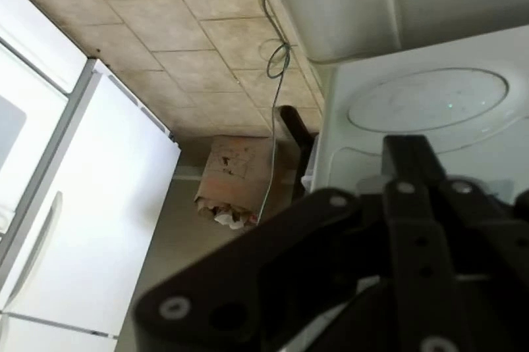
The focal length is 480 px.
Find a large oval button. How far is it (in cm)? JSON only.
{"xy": [426, 100], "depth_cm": 18.9}
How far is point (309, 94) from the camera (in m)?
2.140
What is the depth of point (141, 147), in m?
2.452
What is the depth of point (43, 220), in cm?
185.1
